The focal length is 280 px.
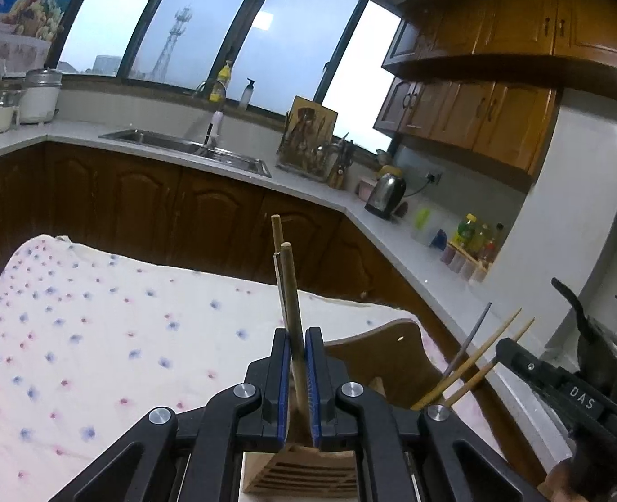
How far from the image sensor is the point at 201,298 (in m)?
0.384

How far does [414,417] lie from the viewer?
0.068 metres

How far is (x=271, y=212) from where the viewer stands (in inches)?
44.31

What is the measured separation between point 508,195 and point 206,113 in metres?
1.588

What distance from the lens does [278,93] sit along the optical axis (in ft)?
5.027

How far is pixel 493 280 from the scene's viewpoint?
30.99 inches

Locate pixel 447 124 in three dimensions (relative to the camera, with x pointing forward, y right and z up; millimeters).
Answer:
(1062, 640, 587)

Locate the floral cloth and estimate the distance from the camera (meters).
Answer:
(68,340), 0.215 meters

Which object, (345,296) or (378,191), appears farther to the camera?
(378,191)

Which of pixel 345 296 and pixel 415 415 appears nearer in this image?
pixel 415 415

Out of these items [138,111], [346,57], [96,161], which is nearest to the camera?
[96,161]

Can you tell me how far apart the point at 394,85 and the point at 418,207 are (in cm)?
83.8

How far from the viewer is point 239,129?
1423 mm

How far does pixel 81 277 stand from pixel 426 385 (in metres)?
0.442

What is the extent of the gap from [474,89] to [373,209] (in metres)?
0.781

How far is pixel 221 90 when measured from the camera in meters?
1.292

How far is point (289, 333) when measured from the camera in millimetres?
108

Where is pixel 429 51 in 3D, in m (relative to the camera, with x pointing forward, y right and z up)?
(1.044, 0.627, 1.027)

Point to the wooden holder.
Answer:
(306, 466)
